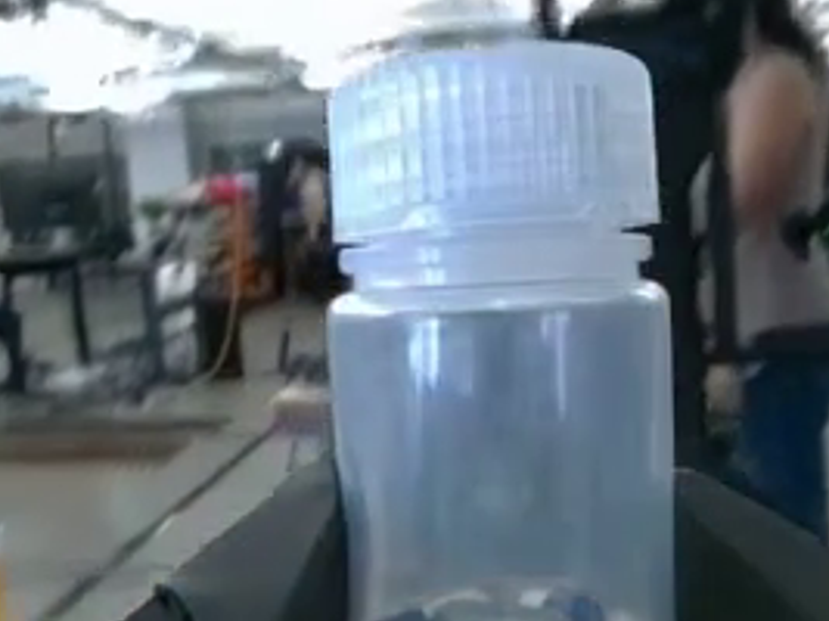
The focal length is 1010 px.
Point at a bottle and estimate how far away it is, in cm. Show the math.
Location: (501, 318)
Endpoints: (334, 401), (669, 391)
Size in pixels = sqrt((669 - 334)^2 + (401 - 391)^2) = 335 px
True size ≈ 3.3 cm
Distance from the camera = focal length * true size / size in pixels = 1010 * 3.3 / 335 = 9.9 cm
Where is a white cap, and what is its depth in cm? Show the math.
Location: (489, 135)
Endpoints: (333, 147), (653, 132)
Size in pixels = sqrt((653 - 333)^2 + (147 - 132)^2) = 320 px
True size ≈ 3.2 cm
Distance from the camera = focal length * true size / size in pixels = 1010 * 3.2 / 320 = 10.1 cm
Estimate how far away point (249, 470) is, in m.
4.192
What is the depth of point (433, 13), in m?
5.201
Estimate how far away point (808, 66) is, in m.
0.482
